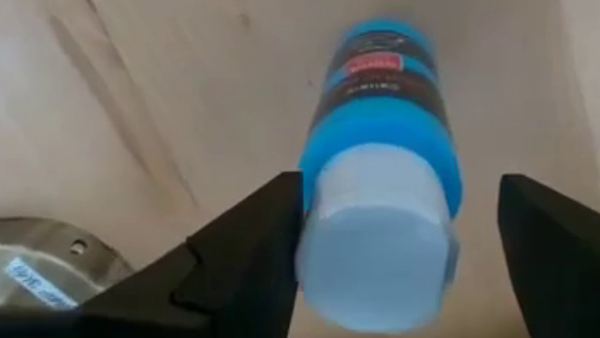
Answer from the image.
[request] When the blue bottle at pixel column 379, row 132 is pulled away from the metal disc at pixel column 6, row 270, which side of the blue bottle at pixel column 379, row 132 goes last, left or right? Return JSON.
[reply] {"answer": "left"}
[request] Is the metal disc at pixel column 6, row 270's pixel x-coordinate greater than half the image width? Return JSON.
[reply] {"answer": "no"}
[request] Would the lens need a longer focus distance for the metal disc at pixel column 6, row 270 than for the blue bottle at pixel column 379, row 132? Return JSON.
[reply] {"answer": "yes"}
[request] At a constant speed, which of the blue bottle at pixel column 379, row 132 or the metal disc at pixel column 6, row 270 would the camera reach sooner if heading straight for it? Return JSON.
[reply] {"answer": "the blue bottle"}
